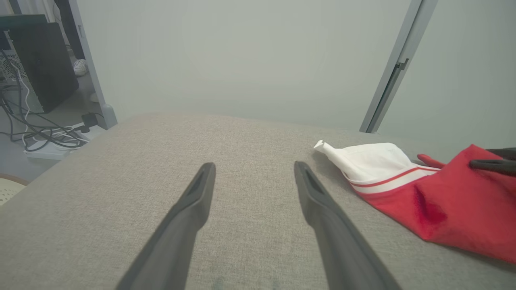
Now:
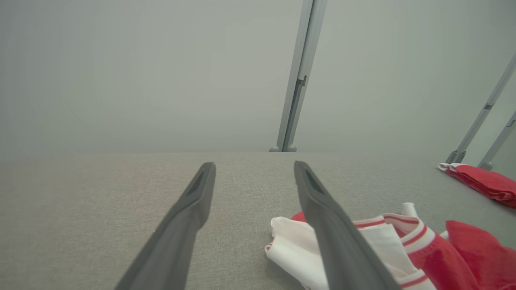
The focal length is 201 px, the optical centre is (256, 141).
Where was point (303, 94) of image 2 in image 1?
[401, 76]
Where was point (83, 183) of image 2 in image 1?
[217, 132]
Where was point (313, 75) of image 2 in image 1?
[415, 60]
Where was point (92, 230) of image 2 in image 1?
[235, 163]
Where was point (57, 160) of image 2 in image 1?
[191, 114]
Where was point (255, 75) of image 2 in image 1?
[351, 57]
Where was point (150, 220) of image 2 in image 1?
[274, 164]
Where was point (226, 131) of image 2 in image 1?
[311, 111]
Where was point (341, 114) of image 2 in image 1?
[440, 105]
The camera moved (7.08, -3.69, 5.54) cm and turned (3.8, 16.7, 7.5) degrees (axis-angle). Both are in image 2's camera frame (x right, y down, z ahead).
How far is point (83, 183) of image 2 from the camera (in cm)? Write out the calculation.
In image 1: (217, 132)
Lens distortion: too large to triangulate
Depth ≈ 27.5 cm
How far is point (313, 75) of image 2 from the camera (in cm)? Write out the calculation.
In image 1: (415, 60)
Lens distortion: too large to triangulate
Depth ≈ 66.3 cm
